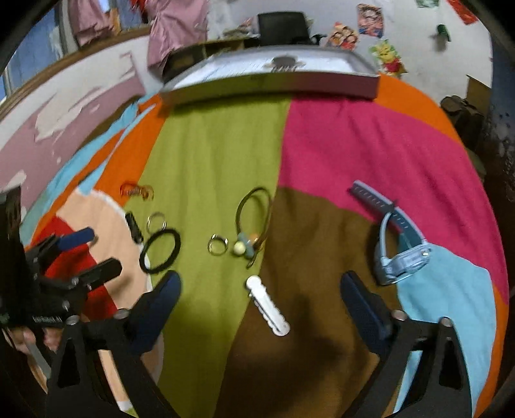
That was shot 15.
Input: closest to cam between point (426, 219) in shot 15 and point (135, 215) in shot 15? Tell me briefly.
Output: Should be point (426, 219) in shot 15.
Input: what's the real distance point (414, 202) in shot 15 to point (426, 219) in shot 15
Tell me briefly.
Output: Roughly 0.023m.
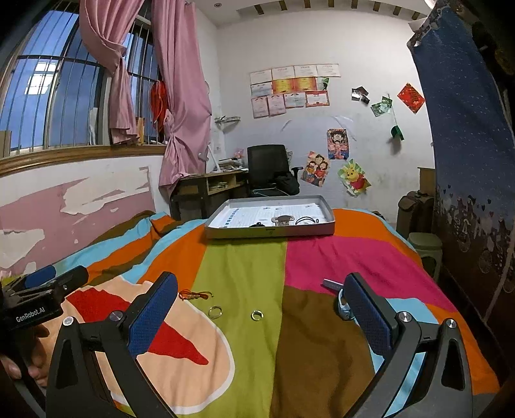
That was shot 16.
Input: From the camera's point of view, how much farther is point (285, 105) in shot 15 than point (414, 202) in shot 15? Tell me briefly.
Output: Point (285, 105) in shot 15 is 0.065m farther back.
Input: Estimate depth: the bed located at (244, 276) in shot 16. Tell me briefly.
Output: About 0.420m.
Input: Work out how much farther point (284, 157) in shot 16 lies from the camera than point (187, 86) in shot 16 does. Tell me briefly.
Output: by 0.681m
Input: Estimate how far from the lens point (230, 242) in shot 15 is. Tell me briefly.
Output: Depth: 0.196m.
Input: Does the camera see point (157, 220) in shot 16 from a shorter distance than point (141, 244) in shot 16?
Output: no
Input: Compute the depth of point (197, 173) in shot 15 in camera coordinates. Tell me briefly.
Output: Around 0.230m.
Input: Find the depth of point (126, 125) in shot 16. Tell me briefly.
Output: Point (126, 125) in shot 16 sits about 0.914m away.
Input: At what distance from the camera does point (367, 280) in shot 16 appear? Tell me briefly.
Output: About 0.352m.
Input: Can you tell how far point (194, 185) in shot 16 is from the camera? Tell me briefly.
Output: Around 1.363m.
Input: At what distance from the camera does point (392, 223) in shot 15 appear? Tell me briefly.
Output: Its depth is about 0.160m.
